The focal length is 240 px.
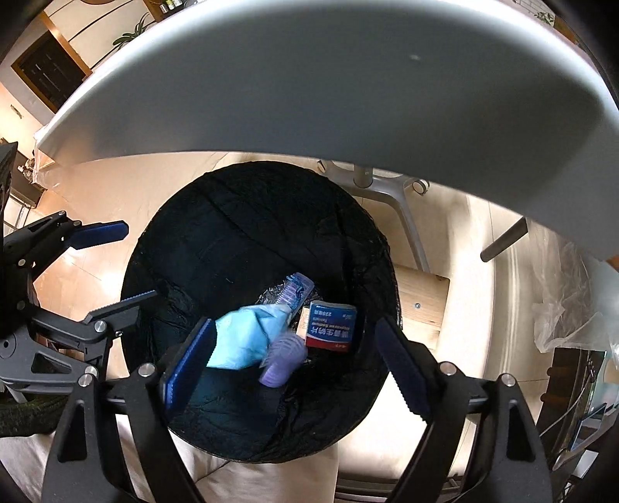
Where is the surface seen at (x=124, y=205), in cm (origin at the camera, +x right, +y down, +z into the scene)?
(-93.3, -29.8, 99.4)

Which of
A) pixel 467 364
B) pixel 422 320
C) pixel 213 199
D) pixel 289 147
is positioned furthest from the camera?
pixel 467 364

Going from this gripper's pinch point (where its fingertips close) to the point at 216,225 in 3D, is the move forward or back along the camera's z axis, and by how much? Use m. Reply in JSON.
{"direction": "forward", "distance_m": 0.064}

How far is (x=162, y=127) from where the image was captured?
0.065 metres

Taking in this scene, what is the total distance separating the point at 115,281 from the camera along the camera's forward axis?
85.3 centimetres

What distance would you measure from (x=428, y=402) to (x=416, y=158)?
0.072 m

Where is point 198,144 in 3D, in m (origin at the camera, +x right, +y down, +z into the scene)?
(-0.035, -0.041, 0.071)

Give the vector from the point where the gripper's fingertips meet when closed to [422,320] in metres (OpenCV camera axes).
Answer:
(0.218, 0.068, 0.246)

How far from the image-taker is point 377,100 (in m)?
0.038

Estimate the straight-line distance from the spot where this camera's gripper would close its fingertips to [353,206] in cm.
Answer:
8.5

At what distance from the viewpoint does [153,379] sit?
66mm

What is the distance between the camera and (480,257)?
2.363 ft

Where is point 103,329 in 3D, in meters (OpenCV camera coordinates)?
(-0.094, 0.033, 0.082)

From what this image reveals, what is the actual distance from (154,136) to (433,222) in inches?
35.98

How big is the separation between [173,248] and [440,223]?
0.883 metres

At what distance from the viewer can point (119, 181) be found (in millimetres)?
1081

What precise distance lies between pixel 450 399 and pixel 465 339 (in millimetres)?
842

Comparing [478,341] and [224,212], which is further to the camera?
[478,341]

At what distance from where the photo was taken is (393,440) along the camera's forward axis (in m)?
0.585

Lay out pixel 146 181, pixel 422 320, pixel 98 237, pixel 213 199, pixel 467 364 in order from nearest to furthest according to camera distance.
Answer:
pixel 98 237 < pixel 213 199 < pixel 422 320 < pixel 467 364 < pixel 146 181

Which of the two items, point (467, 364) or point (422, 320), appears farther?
point (467, 364)

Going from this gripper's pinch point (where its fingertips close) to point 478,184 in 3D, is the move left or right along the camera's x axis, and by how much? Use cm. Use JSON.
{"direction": "right", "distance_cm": 4.4}

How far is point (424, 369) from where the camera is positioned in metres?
0.072

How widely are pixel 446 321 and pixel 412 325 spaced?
0.456 meters

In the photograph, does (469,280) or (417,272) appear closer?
(417,272)

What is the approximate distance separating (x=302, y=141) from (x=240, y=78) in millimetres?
24

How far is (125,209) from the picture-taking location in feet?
3.227
